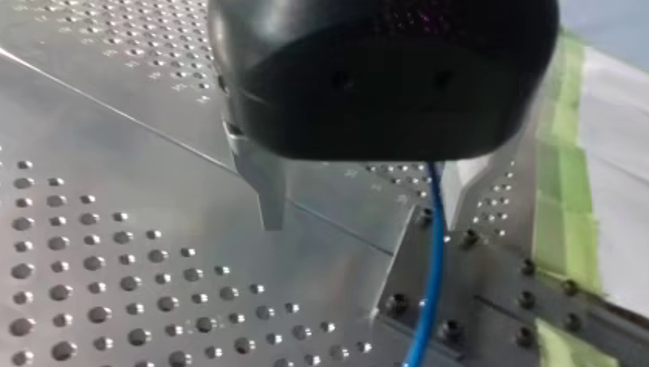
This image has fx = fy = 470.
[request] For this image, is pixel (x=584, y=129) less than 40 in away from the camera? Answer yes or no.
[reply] yes
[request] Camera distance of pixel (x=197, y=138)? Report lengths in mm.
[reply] It's roughly 310 mm from the lens.
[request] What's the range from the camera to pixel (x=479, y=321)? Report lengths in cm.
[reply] Roughly 26.0 cm from the viewpoint.
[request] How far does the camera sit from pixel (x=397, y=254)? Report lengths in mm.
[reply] That's 276 mm.
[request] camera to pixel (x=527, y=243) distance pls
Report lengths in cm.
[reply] About 32.6 cm from the camera.
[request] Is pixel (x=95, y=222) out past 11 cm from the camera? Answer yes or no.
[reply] yes
